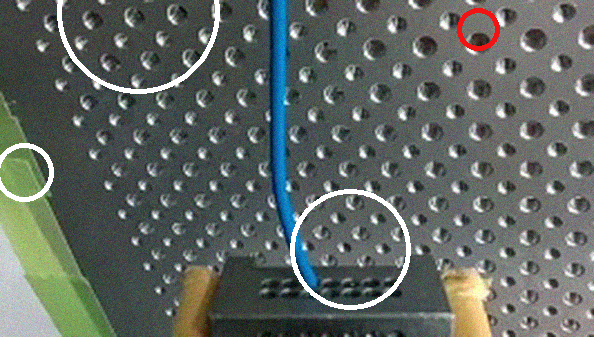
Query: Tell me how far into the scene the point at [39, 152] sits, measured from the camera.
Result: 0.352 m
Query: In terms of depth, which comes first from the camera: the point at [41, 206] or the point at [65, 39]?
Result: the point at [65, 39]
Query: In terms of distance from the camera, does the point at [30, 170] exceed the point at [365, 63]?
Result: yes
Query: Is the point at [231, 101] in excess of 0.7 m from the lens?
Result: no
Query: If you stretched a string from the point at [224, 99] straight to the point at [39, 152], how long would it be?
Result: 0.115 m
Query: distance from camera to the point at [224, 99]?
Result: 0.301 m
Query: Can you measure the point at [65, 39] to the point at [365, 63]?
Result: 0.133 m
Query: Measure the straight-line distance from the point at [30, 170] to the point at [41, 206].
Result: 0.026 m
